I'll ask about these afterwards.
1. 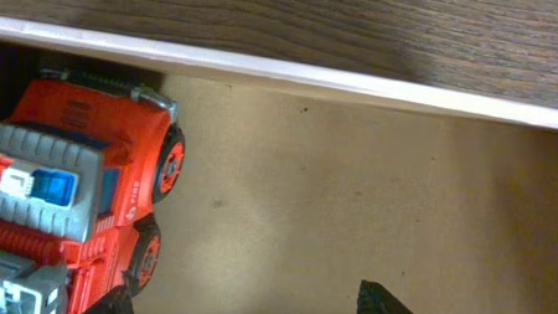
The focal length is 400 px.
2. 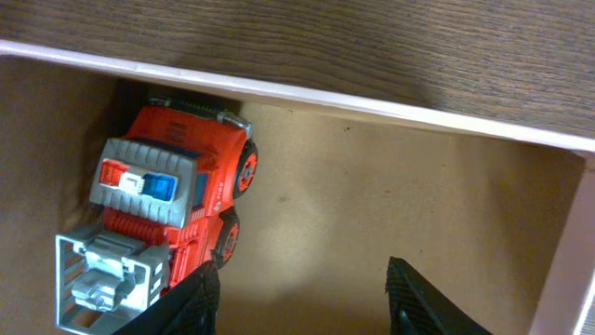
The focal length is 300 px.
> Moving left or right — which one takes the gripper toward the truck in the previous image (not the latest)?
Left.
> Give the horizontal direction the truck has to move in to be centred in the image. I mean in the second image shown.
Right.
